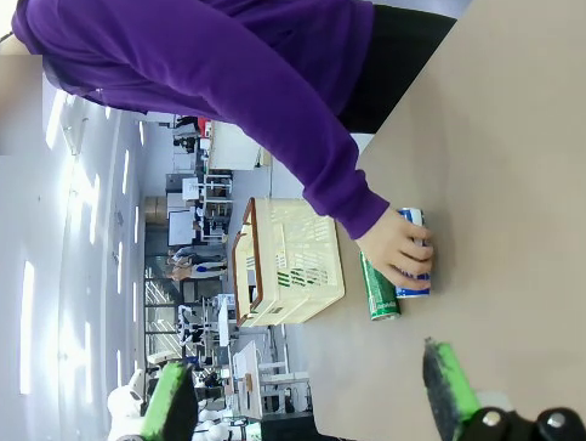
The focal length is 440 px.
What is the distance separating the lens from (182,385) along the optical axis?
12.8cm

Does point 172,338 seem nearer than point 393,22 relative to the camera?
No

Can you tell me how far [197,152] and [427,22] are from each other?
450.8cm

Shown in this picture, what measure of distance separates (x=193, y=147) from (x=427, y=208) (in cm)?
469.5

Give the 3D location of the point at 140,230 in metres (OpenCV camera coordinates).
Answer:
(-1.728, 0.096, 4.807)

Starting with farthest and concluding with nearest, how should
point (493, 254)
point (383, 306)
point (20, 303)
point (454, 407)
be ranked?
point (20, 303)
point (383, 306)
point (493, 254)
point (454, 407)

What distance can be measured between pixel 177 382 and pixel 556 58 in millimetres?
448

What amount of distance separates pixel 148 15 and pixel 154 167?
4.623 m

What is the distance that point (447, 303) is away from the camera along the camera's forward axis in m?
0.557

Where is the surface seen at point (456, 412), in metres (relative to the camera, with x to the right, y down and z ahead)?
(0.043, 0.050, 0.102)

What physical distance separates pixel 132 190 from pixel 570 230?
493.5 cm

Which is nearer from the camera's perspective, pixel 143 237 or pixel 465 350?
pixel 465 350

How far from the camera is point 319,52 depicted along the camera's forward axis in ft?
2.278

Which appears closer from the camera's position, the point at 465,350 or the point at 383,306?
the point at 465,350

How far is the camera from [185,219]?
4.912m

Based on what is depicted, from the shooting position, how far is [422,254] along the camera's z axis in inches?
21.76

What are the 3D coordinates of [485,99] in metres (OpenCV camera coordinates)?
(0.232, -0.150, 0.489)

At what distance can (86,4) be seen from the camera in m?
0.526

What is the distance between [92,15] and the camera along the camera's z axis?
1.739 ft

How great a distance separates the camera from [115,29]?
1.759ft

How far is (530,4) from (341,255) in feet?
1.914

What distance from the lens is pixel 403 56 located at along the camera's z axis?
29.26 inches

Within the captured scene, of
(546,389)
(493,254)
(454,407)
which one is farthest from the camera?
(493,254)
